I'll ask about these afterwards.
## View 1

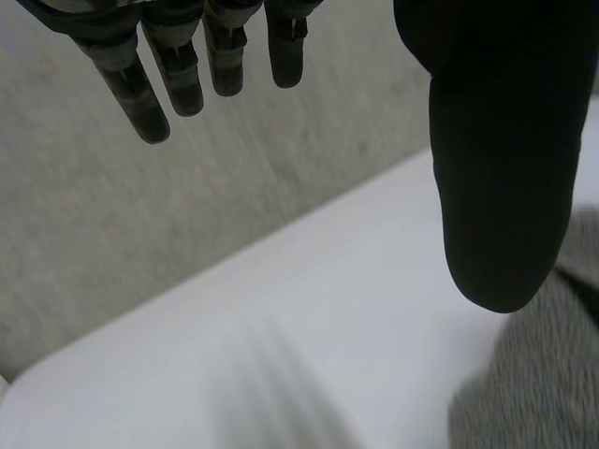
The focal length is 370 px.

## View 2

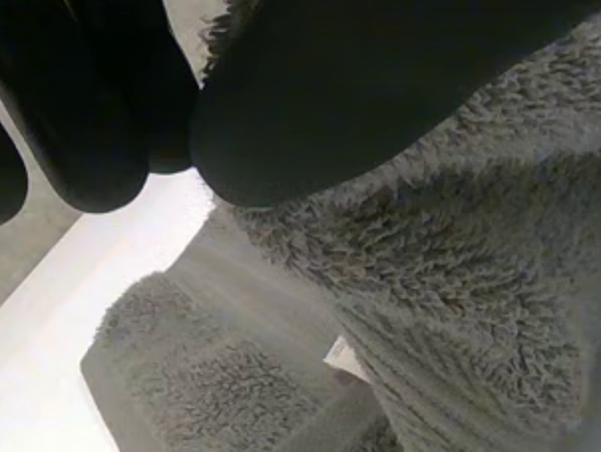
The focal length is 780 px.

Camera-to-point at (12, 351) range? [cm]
57.2

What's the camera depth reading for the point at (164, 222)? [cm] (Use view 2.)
53.2

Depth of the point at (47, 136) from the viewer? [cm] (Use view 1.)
56.8

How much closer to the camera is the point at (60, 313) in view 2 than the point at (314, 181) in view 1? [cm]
21.3

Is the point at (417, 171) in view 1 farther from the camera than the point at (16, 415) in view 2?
yes

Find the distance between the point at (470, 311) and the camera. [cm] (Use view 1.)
39.8

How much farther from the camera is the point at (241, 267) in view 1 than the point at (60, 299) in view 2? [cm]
9.3

